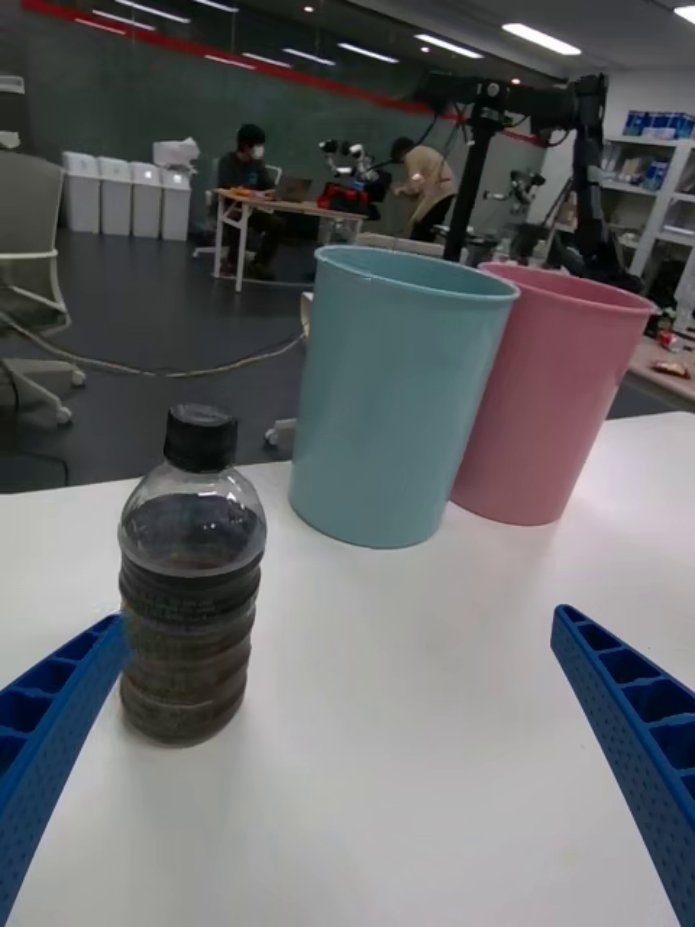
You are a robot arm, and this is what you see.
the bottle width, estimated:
6.5cm
